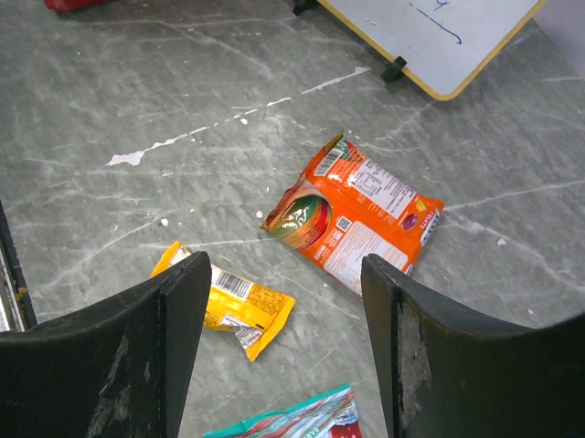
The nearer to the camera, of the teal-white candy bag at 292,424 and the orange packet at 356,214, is the teal-white candy bag.
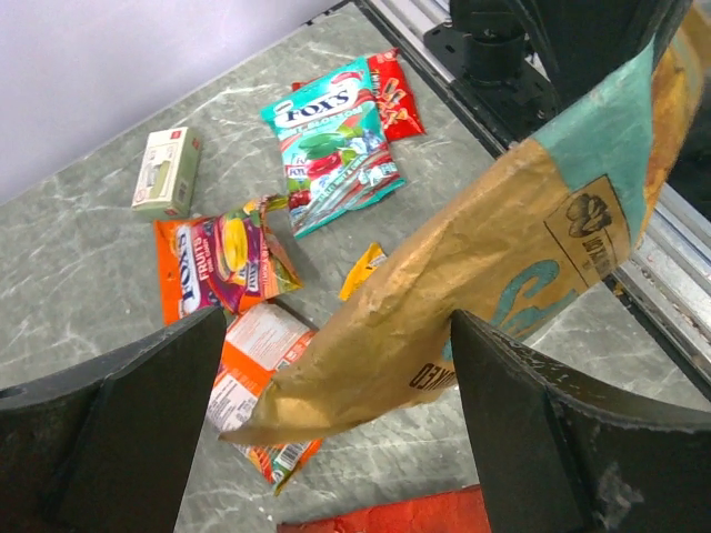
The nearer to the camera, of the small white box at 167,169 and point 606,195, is point 606,195.
